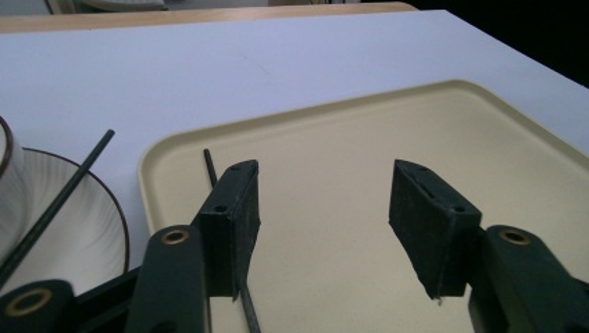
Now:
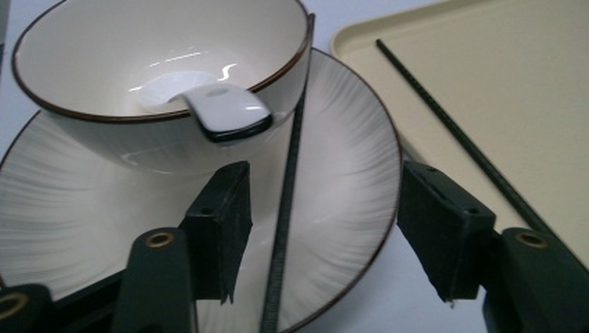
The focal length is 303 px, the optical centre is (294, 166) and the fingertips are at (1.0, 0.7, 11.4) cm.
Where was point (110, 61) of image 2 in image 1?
out of view
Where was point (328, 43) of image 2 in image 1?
[138, 159]
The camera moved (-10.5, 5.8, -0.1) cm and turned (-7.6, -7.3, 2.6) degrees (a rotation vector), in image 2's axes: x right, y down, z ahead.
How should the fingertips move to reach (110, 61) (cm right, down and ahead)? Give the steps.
Match in image 1: out of view, so can't triangulate
Depth by eye ≈ 15.1 cm
Right of the camera = (x - centre x) * depth / focal length = (110 - 294) * 15.1 / 303 = -9.2 cm
Down from the camera = (y - centre y) * depth / focal length = (61 - 166) * 15.1 / 303 = -5.2 cm
Offset = (right, down, depth) - fingertips = (-9.2, -5.2, 15.1) - (1.0, 0.7, 11.4) = (-10.2, -5.9, 3.7) cm
Would the fingertips close on that exact spot? no
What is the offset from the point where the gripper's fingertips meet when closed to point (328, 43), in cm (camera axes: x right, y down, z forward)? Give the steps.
Match in image 1: (138, 159)
Lens distortion: small
Without the rotation = (138, 159) rotated by (7.6, 7.3, -2.6) degrees = (182, 126)
Disparity in x = 182 - 328 = -146 px
Pixels from centre = 182 - 294 = -112 px
Depth = (focal length * move right - pixels from centre * move ahead) / disparity = (303 * (-10.5) - (-112) * (-0.1)) / (-146) = (-3181.5 - 11.2) / (-146) = -3192.7 / (-146) = 21.9 cm
Right of the camera = (x - centre x) * depth / focal length = (328 - 294) * 21.9 / 303 = 2.5 cm
Down from the camera = (y - centre y) * depth / focal length = (43 - 166) * 21.9 / 303 = -8.9 cm
Offset = (right, down, depth) - fingertips = (2.5, -8.9, 21.9) - (1.0, 0.7, 11.4) = (1.5, -9.6, 10.5) cm
Would the fingertips close on that exact spot? no
